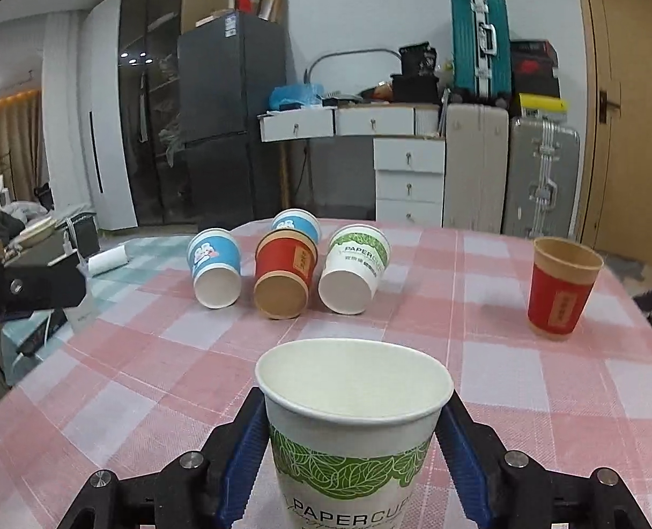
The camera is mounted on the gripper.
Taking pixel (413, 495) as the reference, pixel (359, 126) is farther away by one hundred forty-one centimetres.
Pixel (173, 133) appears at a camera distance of two hundred nine centimetres.
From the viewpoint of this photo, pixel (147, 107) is two hundred six centimetres away.
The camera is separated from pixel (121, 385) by twenty-five centimetres.
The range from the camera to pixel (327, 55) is one hundred eighty-five centimetres.
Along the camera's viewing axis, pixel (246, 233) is sixty-three centimetres out.
